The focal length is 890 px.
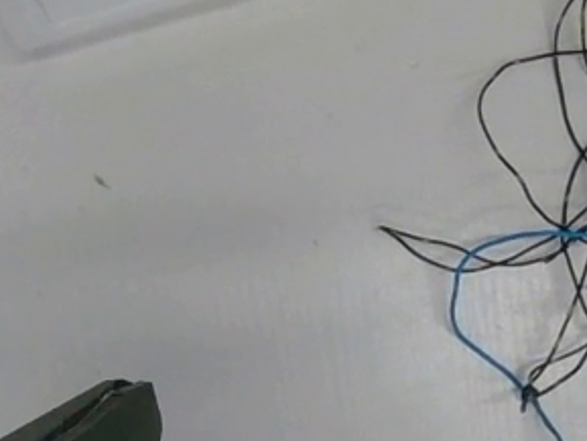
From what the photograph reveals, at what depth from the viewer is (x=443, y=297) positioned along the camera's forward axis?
0.355m

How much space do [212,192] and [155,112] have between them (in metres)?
0.040

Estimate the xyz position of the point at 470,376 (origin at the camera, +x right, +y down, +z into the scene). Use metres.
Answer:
(0.072, 0.064, 0.351)

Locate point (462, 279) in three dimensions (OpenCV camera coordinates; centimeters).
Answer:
(6.9, 2.4, 35.5)

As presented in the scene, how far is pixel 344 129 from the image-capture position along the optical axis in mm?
366

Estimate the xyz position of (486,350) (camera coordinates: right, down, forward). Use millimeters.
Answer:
(79, 53, 351)

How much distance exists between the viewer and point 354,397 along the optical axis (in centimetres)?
35.3

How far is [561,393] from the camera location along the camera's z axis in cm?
34.8

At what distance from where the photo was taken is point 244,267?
361 millimetres

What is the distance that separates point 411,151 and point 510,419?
118 millimetres

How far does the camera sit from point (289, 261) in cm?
36.1

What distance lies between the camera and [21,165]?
1.220 feet

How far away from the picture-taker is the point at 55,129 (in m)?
0.373

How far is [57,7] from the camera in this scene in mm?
348

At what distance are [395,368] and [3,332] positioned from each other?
0.159 meters

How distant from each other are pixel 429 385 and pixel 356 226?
71 mm

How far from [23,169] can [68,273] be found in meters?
0.046

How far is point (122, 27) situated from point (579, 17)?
0.189m
